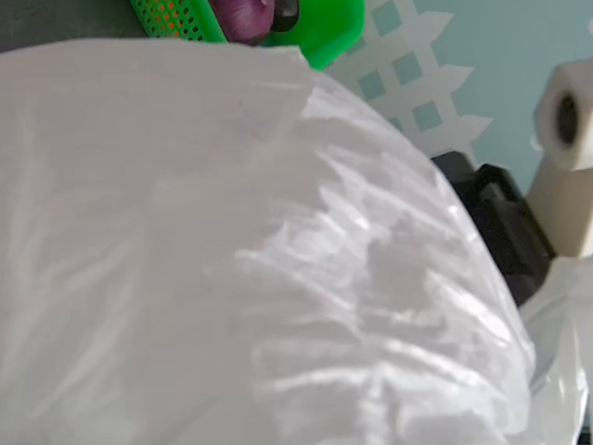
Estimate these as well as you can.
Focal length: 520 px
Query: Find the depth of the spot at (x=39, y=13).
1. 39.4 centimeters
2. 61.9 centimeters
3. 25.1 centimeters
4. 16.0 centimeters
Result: 1. 39.4 centimeters
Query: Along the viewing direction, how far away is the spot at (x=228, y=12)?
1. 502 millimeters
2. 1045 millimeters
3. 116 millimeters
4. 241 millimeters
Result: 1. 502 millimeters
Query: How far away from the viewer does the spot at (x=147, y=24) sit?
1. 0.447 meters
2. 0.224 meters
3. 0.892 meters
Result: 1. 0.447 meters
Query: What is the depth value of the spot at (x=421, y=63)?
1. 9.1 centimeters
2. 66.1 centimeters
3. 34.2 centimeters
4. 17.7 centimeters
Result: 2. 66.1 centimeters
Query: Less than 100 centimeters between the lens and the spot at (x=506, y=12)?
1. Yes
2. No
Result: 1. Yes
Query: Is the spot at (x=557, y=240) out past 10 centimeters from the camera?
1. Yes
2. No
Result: 1. Yes
